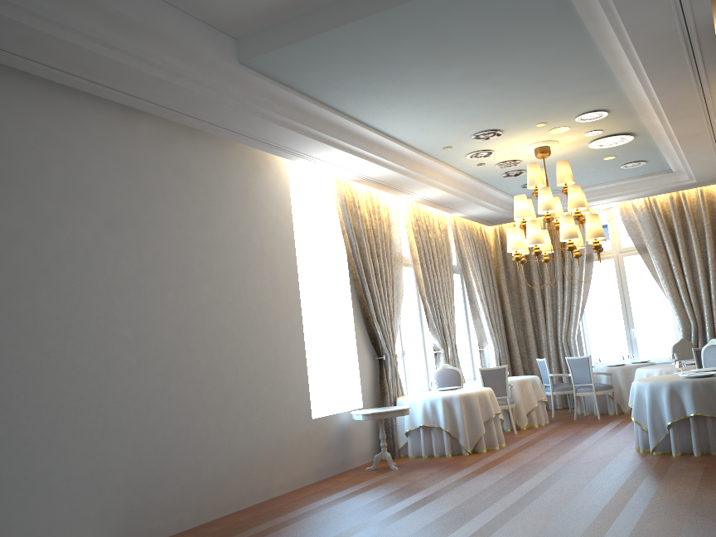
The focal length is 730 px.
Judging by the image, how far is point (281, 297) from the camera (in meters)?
9.13

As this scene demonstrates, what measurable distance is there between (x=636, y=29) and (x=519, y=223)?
32.6 ft

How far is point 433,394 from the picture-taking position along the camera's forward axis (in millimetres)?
10798

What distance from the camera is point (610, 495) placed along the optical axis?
6.75 metres

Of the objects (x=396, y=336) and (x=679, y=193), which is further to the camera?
(x=679, y=193)

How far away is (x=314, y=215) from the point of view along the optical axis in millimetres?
11108

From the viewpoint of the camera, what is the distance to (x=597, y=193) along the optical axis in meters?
14.6

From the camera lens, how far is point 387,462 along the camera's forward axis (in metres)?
10.2

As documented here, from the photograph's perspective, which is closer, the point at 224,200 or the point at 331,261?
the point at 224,200

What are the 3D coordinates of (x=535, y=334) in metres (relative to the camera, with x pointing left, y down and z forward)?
(-3.83, 1.42, 16.00)

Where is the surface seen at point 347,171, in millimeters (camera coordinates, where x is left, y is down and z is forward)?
(146, -1362, 10261)

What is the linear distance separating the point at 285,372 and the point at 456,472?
93.0 inches

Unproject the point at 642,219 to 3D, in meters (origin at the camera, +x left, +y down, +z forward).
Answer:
(-5.73, -1.00, 14.95)

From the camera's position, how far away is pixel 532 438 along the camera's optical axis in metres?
11.2

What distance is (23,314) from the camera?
5.84 m

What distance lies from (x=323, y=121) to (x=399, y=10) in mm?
2549

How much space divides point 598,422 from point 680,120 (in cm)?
530

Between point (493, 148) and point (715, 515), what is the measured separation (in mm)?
6447

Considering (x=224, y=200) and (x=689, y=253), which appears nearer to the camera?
(x=224, y=200)

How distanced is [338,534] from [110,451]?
2.11 meters

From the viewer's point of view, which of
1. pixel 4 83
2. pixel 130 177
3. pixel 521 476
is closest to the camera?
pixel 4 83

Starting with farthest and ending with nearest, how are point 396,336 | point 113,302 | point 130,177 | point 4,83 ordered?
1. point 396,336
2. point 130,177
3. point 113,302
4. point 4,83

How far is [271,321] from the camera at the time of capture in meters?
8.86
